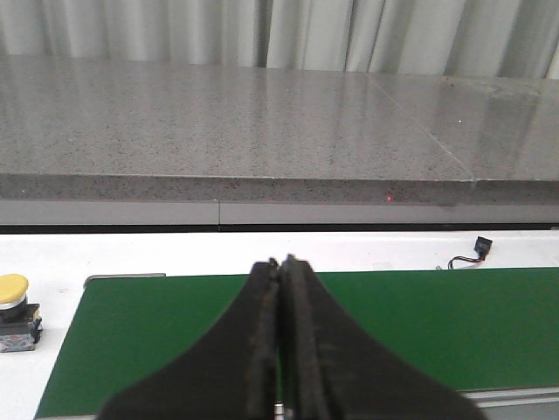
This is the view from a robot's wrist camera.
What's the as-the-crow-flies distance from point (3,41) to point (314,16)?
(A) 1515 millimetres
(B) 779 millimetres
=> B
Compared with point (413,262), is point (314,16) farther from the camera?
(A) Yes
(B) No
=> A
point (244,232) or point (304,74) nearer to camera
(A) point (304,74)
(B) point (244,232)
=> B
